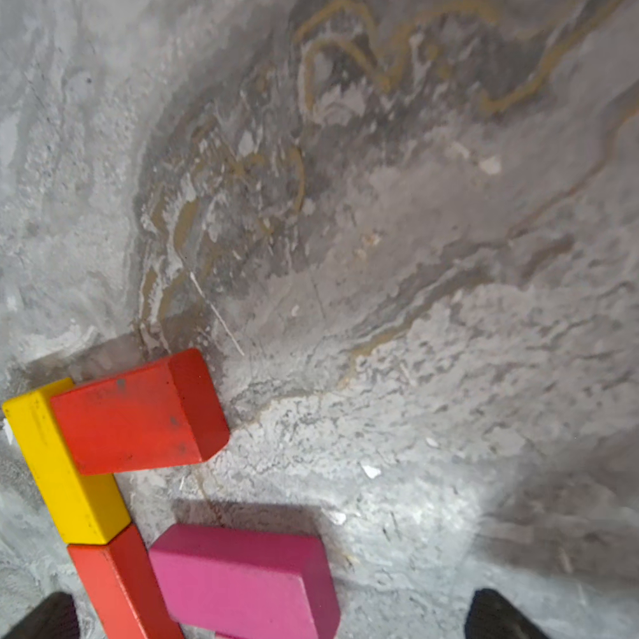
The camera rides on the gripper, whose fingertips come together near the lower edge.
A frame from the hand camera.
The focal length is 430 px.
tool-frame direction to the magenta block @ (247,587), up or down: Down.
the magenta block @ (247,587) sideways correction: Left by 0.009 metres.
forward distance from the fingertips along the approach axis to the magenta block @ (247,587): 0.026 metres.
